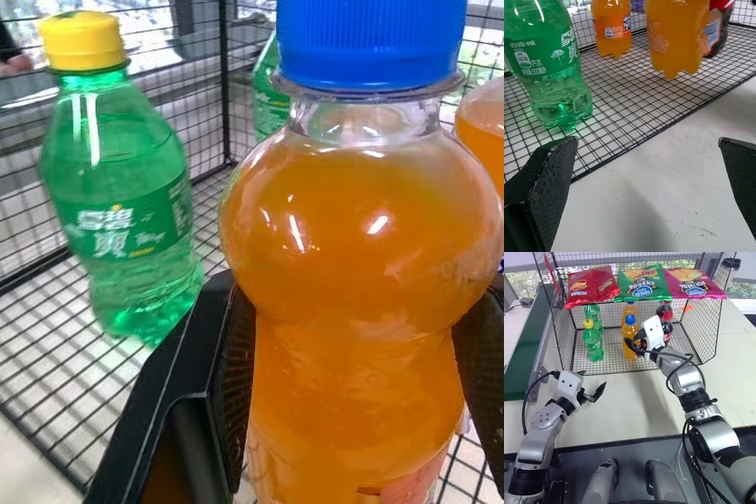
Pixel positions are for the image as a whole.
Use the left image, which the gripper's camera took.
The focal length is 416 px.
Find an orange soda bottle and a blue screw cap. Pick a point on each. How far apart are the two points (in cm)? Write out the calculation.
Orange soda bottle: at (362, 305), depth: about 6.8 cm
Blue screw cap: at (368, 40), depth: about 5.8 cm
Difference across the image: about 3.8 cm
Depth difference = 6.8 - 5.8 = 1.0 cm
Distance = sqrt(difference across the image^2 + depth difference^2) = sqrt(3.8^2 + 1.0^2) = 3.9 cm
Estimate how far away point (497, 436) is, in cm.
7.1
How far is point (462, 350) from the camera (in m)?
0.086
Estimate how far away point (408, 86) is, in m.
0.062
